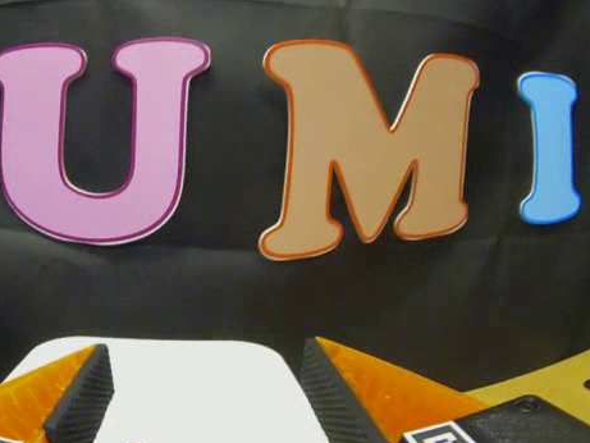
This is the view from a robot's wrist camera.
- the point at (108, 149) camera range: 454 millimetres.
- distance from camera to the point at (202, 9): 434 millimetres.
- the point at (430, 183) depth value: 545 millimetres.
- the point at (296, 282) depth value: 540 millimetres.
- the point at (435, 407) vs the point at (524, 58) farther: The point at (524, 58).
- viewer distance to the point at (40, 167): 438 millimetres.
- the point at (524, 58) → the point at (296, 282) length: 533 millimetres.
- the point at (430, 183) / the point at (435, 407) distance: 482 millimetres.
